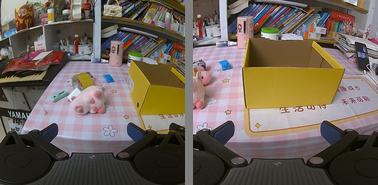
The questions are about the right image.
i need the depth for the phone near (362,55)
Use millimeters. 583 millimeters.
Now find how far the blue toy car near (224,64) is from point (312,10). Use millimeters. 617 millimeters.
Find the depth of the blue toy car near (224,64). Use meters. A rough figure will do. 0.44 meters.
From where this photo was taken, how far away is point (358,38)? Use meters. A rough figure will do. 0.67 meters.
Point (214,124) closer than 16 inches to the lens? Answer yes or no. Yes.
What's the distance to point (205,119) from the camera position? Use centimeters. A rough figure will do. 27 centimeters.
